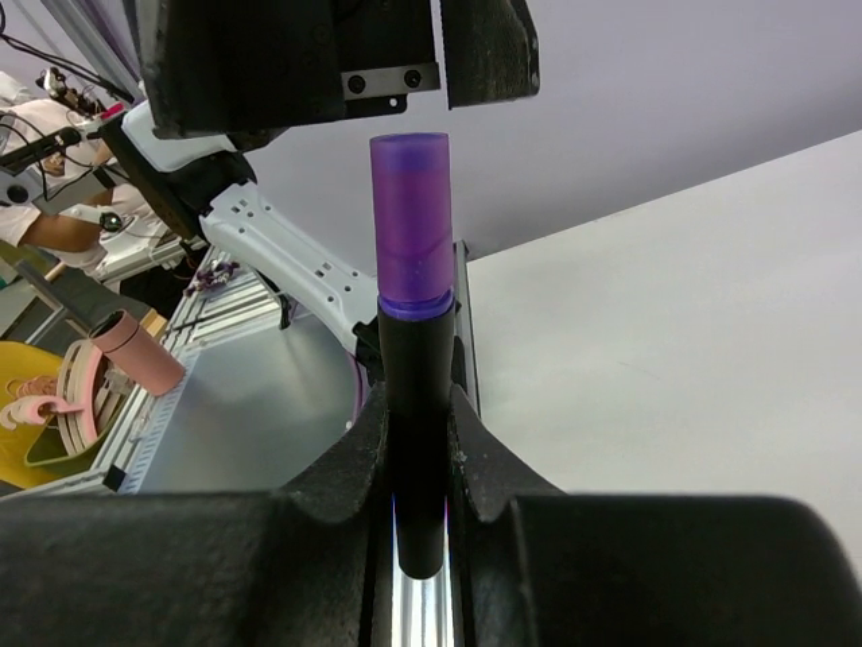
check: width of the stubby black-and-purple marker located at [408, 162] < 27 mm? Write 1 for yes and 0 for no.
1
